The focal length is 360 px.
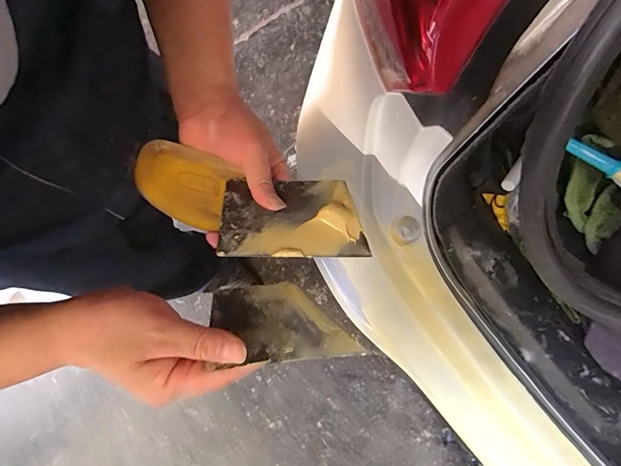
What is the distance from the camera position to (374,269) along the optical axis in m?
0.533

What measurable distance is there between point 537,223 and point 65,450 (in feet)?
4.753

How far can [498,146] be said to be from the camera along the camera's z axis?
0.472 metres

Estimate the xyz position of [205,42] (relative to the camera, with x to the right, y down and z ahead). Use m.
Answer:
(-0.089, -0.162, 0.306)

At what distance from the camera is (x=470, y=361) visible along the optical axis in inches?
19.26

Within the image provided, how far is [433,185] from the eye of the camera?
0.437 m

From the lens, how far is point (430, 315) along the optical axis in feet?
1.657

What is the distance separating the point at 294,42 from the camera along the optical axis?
1434 millimetres

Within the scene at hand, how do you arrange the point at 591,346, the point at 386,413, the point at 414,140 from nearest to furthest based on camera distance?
1. the point at 414,140
2. the point at 591,346
3. the point at 386,413

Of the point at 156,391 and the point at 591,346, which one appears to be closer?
the point at 156,391

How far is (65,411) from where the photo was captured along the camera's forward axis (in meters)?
1.148

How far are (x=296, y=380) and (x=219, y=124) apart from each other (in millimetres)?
1054

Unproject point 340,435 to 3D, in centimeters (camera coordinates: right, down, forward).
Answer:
(9.8, 65.0, 115.5)

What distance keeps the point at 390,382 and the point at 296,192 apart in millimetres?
1043

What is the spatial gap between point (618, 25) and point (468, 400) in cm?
45.4

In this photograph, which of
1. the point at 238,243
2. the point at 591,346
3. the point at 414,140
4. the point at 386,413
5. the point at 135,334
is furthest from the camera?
the point at 386,413

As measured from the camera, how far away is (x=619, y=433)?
458mm

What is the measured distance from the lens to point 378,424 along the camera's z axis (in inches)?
45.72

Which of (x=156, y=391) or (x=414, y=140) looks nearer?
(x=156, y=391)

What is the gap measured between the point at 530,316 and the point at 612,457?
19.8 cm

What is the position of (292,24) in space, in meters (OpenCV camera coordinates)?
(-0.073, -0.856, 1.476)

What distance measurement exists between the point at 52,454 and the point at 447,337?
1.306 m

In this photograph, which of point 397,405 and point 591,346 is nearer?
point 591,346
